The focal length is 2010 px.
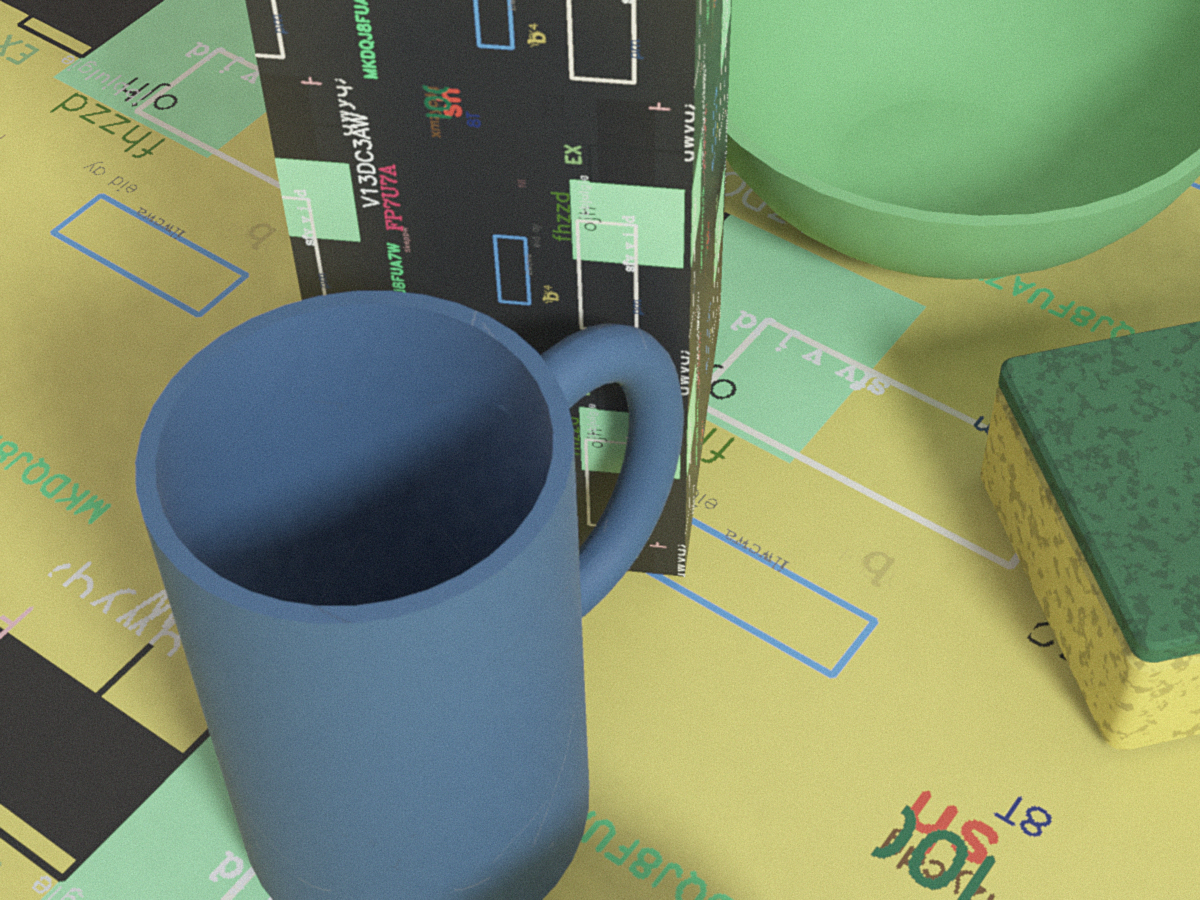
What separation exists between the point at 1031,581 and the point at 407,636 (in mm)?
165

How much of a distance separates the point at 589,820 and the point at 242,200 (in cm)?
19.1

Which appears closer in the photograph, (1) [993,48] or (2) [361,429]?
(2) [361,429]

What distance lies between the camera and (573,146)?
12.76 inches

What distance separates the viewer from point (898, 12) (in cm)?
50.3

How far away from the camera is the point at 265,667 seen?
29.1cm

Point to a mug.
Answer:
(384,506)

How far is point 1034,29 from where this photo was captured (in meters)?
0.497

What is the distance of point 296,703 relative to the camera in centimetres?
29.6

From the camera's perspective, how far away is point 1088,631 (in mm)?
376

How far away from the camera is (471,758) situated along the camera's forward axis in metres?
0.313

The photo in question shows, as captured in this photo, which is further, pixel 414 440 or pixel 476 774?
pixel 414 440

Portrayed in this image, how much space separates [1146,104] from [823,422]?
4.64 inches

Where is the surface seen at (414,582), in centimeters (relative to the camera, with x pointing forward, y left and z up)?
(37.5, 3.5, -2.5)

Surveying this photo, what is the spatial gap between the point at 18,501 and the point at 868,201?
18.9 centimetres

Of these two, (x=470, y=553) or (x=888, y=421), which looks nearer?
(x=470, y=553)

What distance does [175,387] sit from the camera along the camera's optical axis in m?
0.308

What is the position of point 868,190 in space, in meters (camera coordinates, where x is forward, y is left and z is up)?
(0.477, -0.064, 0.062)
